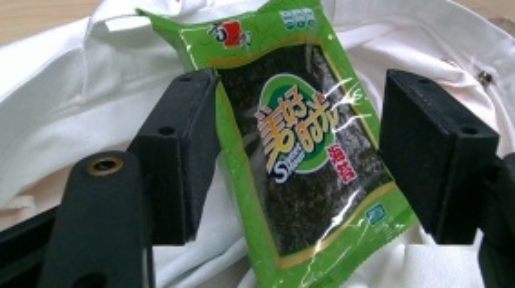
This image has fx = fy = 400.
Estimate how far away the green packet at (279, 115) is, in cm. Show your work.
Real span ≈ 13.2 cm
Endpoints: (239, 15), (346, 280)
Span in the image = √((346 − 239)² + (280 − 15)²) = 286 px
Depth = focal length × real span ÷ span in the image = 400 × 13.2 ÷ 286 = 18.5 cm
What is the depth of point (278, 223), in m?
0.172
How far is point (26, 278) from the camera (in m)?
0.062
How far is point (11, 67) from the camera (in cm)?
17.2
